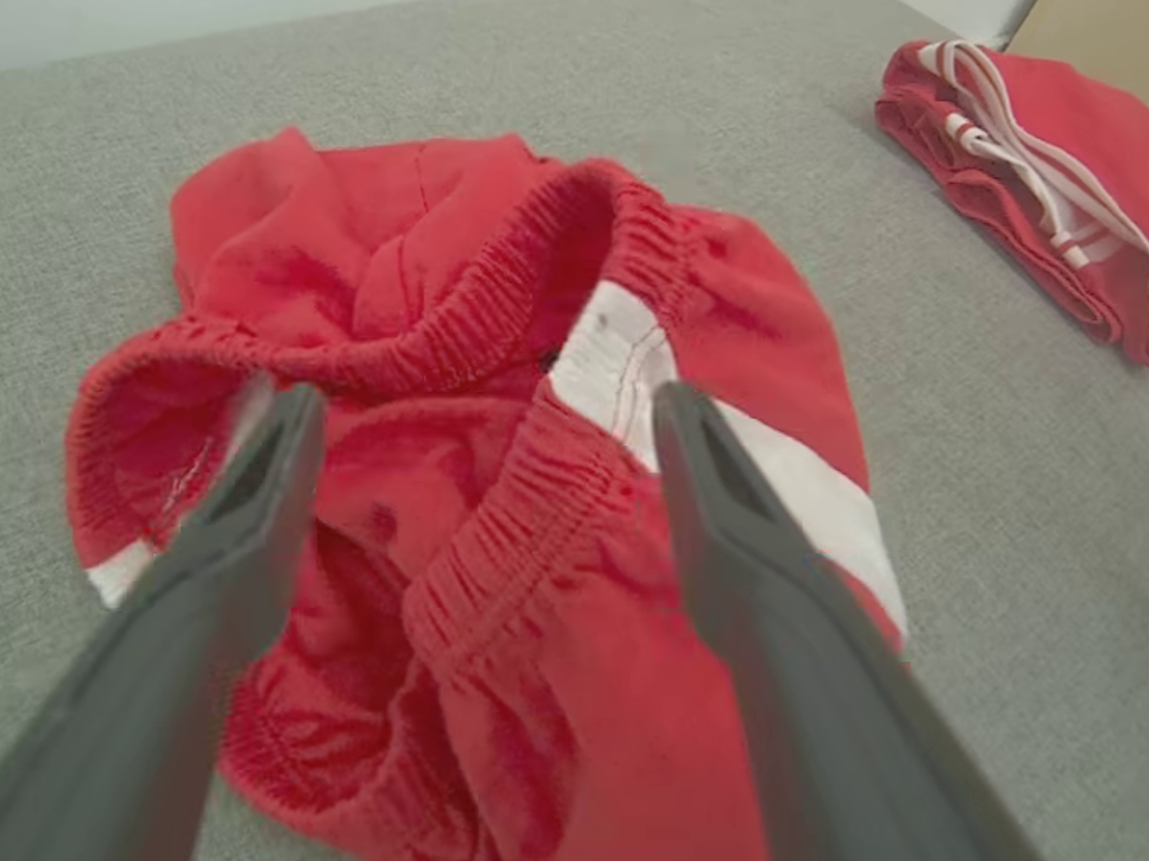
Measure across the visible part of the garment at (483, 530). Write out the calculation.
Physical size ≈ 13.4 cm
Opposite edges: (348, 850), (632, 178)
Size in the image = √((632 − 348)² + (850 − 178)²) = 730 px
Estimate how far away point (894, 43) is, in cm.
49.6
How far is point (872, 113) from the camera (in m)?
0.405
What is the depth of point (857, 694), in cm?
6.7
